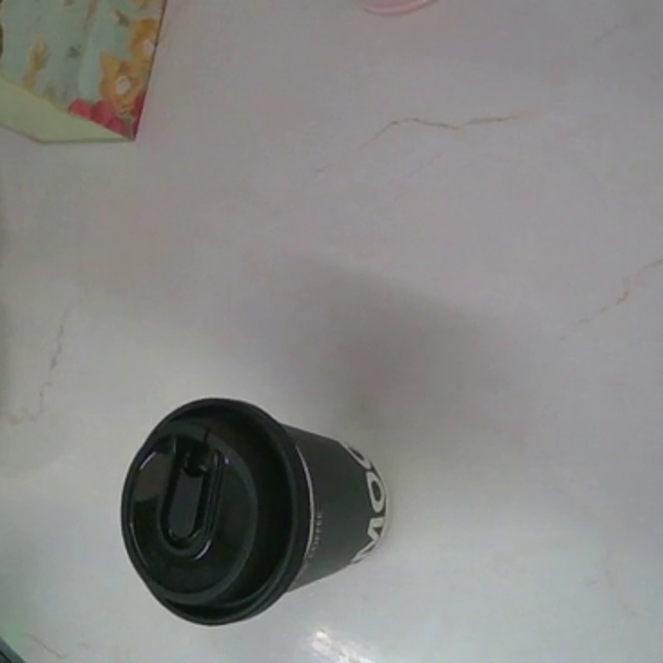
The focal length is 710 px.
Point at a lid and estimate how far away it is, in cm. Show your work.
Pixel: (207, 513)
Opposite edges: (209, 401), (209, 622)
Span in the image = 622 - 401 = 221 px
Real span ≈ 8.5 cm
Depth = focal length · real span / span in the image = 710 · 8.5 / 221 = 27.3 cm
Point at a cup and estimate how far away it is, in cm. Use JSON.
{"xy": [247, 506], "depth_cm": 25.9}
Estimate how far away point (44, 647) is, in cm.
47.9
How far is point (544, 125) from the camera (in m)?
0.348
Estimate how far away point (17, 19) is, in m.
0.417
